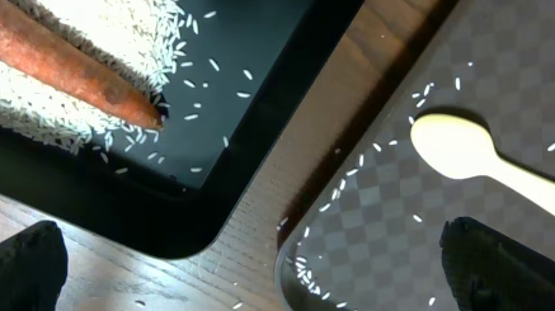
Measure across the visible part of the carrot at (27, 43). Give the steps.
Real size ~ 2.2 cm
Opposite edges: (14, 67), (39, 24)
Size in the image = sqrt((39 - 14)**2 + (67 - 24)**2) = 50 px
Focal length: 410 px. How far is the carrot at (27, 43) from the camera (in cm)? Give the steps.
Distance = focal length * real size / size in the image = 410 * 2.2 / 50 = 18.0 cm
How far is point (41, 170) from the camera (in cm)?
20.8
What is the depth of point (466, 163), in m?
0.241
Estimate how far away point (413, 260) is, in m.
0.260
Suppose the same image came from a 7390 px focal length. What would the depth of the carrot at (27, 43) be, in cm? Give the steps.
Distance = focal length * real size / size in the image = 7390 * 2.2 / 50 = 325.2 cm
